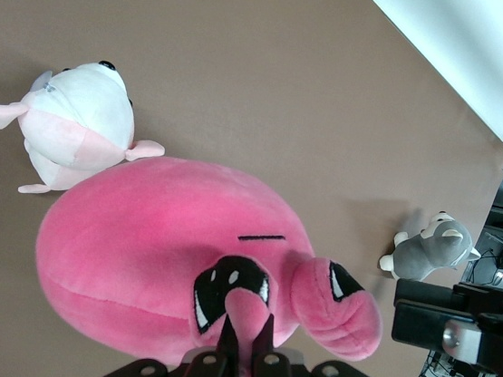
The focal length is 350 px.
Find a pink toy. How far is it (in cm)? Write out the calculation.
Location: (150, 246)
Endpoints: (48, 212), (380, 335)
Size in pixels = √((380 − 48)² + (335 − 212)²) = 354 px
Physical size ≈ 19.2 cm
Distance = focal length × physical size ÷ size in pixels = 350 × 19.2 ÷ 354 = 19.0 cm
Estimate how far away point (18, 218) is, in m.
0.451
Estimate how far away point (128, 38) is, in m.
0.470
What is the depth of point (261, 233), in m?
0.200
